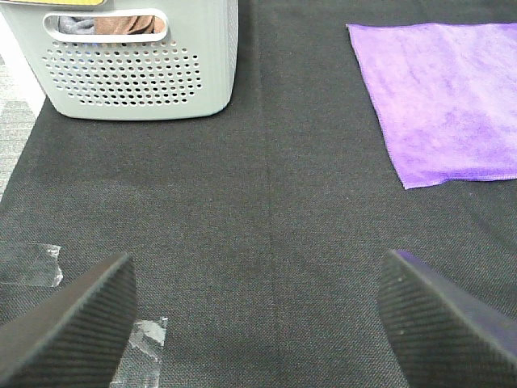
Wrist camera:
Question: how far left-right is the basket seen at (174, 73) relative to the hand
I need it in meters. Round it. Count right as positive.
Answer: -0.08

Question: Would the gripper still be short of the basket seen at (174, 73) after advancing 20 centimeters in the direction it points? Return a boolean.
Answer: true

